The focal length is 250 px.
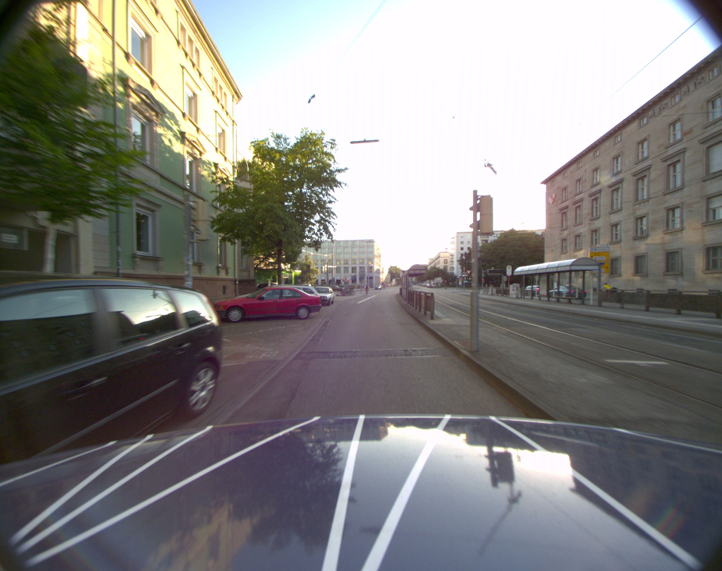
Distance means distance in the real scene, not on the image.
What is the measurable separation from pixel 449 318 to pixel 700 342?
697 cm

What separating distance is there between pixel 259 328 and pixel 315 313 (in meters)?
2.71

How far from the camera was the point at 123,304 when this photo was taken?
2.23 m

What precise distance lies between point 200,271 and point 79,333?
581 inches

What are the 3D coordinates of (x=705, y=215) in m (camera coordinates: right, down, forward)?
(29.33, -6.19, 21.67)

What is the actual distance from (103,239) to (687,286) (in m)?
41.1

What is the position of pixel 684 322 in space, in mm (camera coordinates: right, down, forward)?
(12001, 1277, 9458)

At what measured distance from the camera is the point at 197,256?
47.7 feet

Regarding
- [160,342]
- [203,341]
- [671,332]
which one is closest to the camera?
[160,342]

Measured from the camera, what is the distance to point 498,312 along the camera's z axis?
1504 cm

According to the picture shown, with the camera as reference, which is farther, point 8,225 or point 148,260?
point 148,260

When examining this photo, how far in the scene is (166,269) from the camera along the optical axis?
11941 mm

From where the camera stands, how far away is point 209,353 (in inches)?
126

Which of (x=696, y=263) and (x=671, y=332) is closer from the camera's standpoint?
(x=671, y=332)

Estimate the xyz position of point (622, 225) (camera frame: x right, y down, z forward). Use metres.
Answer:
(30.77, -7.46, 30.05)

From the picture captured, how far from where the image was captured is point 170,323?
2.73m

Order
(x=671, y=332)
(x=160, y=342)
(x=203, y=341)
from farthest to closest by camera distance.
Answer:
(x=671, y=332) → (x=203, y=341) → (x=160, y=342)

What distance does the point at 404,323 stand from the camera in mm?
10746

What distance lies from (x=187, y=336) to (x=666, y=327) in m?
13.8

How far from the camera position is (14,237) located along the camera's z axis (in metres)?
7.64

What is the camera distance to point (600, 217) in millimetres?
33353

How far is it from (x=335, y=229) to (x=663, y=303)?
680 inches

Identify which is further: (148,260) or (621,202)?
(621,202)
